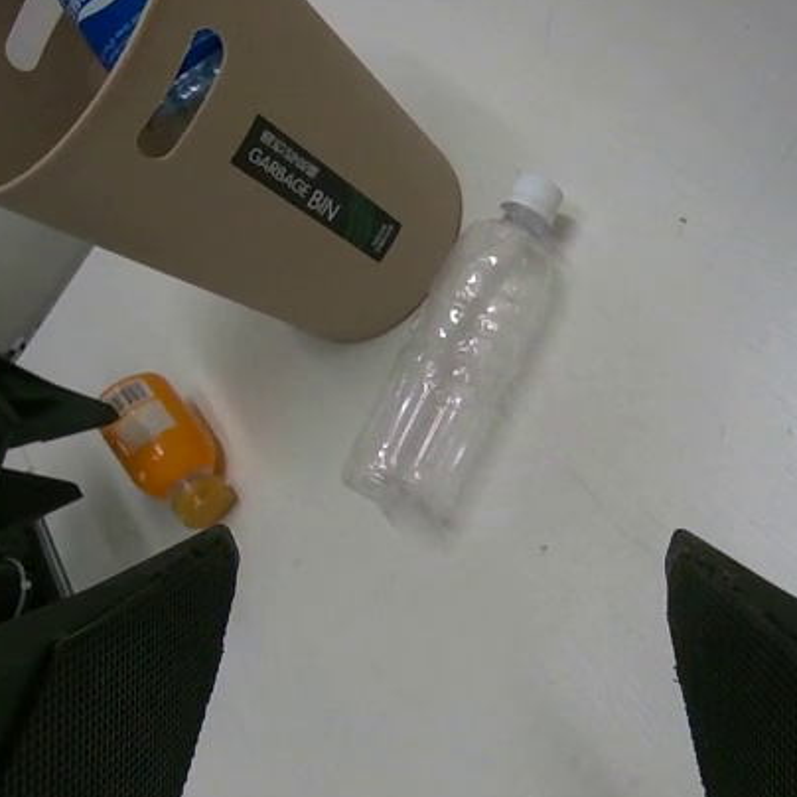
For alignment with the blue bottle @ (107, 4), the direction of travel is left.
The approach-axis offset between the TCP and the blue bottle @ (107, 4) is 12.9 inches.
